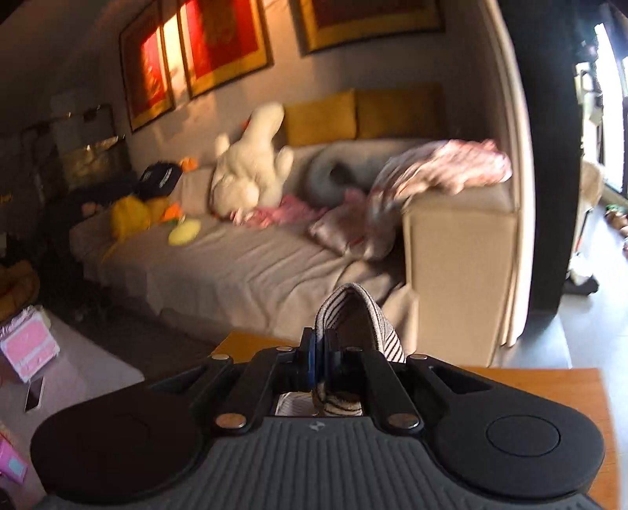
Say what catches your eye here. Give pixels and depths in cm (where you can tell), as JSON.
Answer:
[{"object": "striped sleeve", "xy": [351, 310]}, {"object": "orange table", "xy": [549, 384], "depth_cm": 25.4}, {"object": "white plush toy", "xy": [251, 164], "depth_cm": 123.0}, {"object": "beige sofa", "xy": [255, 267], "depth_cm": 88.4}]

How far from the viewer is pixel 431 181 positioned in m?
0.552

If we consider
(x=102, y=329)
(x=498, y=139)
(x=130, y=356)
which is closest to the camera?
(x=498, y=139)

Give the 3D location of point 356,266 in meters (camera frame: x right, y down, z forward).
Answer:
(0.103, 0.001, 0.748)

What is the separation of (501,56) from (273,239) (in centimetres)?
97.8

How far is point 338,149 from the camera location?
1.097 m

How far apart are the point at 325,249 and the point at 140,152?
85.35 inches

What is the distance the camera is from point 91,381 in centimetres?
53.9

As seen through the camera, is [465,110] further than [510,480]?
Yes

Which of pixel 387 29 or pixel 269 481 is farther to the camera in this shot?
pixel 387 29

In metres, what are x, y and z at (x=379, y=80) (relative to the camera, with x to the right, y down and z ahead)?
(0.289, -0.855, 1.126)

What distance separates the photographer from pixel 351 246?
779 millimetres

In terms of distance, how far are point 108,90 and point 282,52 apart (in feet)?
6.609

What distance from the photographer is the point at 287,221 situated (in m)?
1.143

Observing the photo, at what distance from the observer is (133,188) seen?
1679mm

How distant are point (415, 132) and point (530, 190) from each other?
22.49 inches

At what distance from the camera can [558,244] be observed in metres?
0.810

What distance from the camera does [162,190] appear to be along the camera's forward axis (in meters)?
1.635
